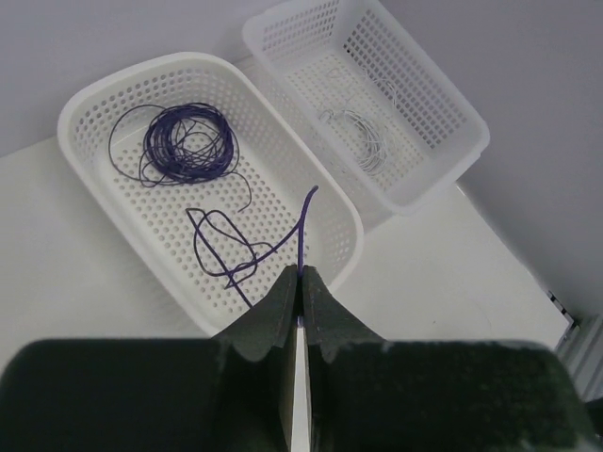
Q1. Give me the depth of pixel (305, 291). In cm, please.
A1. 11.4 cm

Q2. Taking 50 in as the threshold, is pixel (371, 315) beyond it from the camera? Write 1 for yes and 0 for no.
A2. 0

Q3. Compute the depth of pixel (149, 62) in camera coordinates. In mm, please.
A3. 451 mm

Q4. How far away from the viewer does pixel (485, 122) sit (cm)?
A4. 58.7 cm

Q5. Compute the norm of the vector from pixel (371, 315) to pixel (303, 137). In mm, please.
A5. 267 mm

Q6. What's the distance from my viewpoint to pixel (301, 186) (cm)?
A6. 52.4 cm

